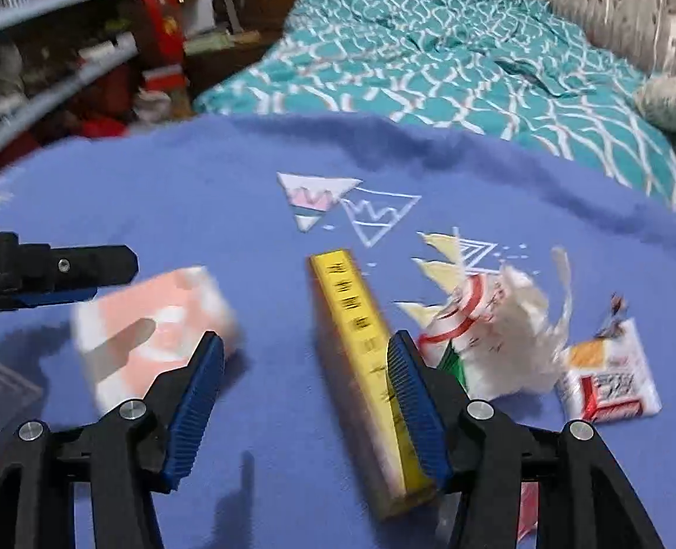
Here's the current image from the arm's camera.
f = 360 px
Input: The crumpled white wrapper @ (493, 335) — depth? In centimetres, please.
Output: It's 16.3 centimetres away.
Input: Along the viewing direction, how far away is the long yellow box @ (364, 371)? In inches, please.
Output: 5.3 inches from the camera.
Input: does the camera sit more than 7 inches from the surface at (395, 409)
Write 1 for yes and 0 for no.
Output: 0
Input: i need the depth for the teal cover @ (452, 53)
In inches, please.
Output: The teal cover @ (452, 53) sits about 33.5 inches away.
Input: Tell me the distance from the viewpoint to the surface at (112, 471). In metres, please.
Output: Roughly 0.049 metres from the viewpoint.
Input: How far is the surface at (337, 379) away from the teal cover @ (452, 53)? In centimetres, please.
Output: Around 100.8 centimetres.
